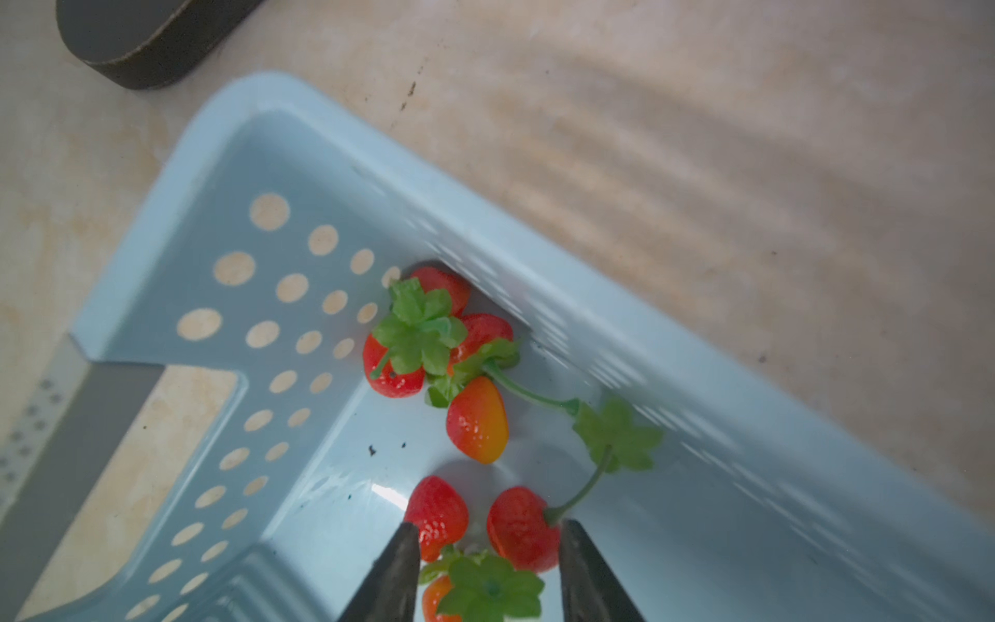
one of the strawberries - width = 0.8 inches.
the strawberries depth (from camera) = 4.3 inches.
